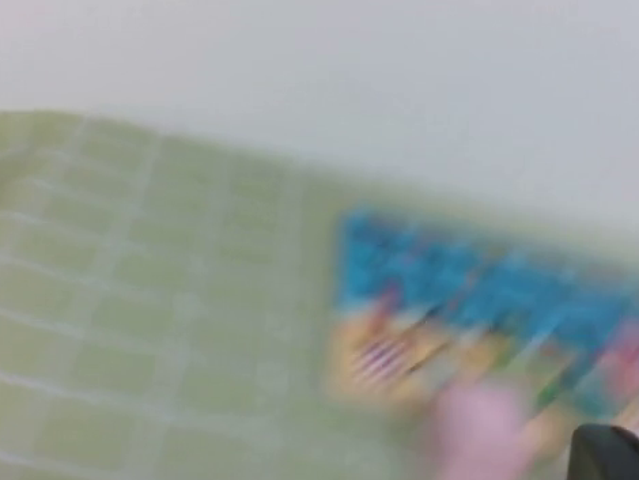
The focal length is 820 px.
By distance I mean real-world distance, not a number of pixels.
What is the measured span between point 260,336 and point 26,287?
0.117m

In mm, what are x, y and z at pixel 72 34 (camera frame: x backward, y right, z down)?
(-586, -171, -143)

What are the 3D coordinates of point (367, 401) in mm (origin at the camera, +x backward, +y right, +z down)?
(-396, 23, 78)

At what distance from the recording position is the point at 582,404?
1.432ft

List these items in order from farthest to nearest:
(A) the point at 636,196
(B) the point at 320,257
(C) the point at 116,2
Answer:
(A) the point at 636,196, (C) the point at 116,2, (B) the point at 320,257

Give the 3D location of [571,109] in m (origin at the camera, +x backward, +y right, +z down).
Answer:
(-0.616, 0.185, -0.096)

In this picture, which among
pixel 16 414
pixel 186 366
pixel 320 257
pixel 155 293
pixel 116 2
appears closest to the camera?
pixel 16 414

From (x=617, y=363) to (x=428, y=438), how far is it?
15.7 cm

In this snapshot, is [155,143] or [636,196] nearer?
[155,143]

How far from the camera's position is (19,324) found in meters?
0.383

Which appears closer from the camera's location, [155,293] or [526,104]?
[155,293]

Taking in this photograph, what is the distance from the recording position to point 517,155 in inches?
24.90

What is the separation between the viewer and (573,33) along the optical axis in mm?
589

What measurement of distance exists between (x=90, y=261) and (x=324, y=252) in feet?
0.469

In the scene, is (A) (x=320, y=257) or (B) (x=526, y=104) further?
(B) (x=526, y=104)

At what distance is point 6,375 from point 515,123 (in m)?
0.414

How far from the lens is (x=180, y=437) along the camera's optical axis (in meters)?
0.345

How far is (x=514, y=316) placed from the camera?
1.626 ft

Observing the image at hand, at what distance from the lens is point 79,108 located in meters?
0.611

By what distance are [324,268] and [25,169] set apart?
19.4 centimetres

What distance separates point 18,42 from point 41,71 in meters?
0.024

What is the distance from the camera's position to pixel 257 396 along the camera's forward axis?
380mm

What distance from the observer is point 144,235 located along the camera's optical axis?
0.477 m
